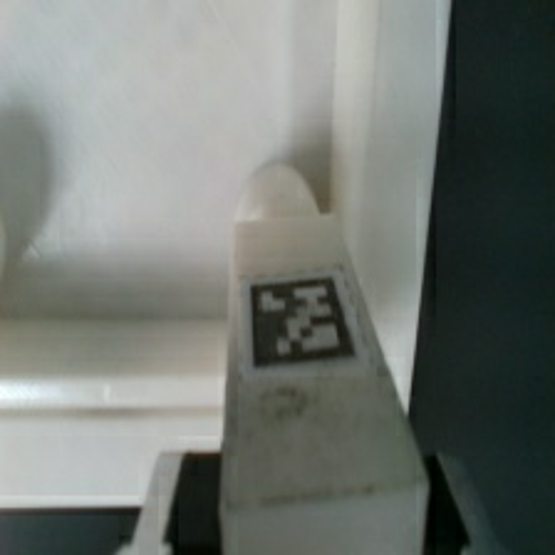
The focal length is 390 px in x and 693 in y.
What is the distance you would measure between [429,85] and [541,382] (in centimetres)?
11.3

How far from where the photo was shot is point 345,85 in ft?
0.401

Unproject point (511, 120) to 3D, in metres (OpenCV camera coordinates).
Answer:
(0.086, -0.032, 0.148)

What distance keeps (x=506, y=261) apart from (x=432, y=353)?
1.42 inches

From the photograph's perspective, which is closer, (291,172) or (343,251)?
(343,251)

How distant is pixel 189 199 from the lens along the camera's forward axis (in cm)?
14.2

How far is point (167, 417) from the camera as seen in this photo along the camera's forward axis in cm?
13.3

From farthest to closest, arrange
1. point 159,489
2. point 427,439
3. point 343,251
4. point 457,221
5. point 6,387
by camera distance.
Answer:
point 427,439, point 457,221, point 6,387, point 343,251, point 159,489

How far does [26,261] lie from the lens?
143 mm

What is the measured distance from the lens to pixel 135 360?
0.447 feet

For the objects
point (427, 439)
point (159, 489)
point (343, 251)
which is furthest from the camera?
point (427, 439)

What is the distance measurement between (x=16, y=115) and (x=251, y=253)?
3.68 inches

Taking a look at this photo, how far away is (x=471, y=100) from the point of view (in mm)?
145

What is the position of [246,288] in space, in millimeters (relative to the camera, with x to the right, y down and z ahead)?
(-8, 2, 87)

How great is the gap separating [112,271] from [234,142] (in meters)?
0.053

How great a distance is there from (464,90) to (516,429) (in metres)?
0.096

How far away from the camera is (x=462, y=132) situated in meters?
0.147

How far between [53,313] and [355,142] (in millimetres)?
117

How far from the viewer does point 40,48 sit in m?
0.127

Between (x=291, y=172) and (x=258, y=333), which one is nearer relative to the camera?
(x=258, y=333)

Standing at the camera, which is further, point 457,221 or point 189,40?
point 457,221

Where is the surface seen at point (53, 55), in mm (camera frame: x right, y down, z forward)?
(-75, -40, 128)

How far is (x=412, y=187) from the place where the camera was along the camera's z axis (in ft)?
0.393
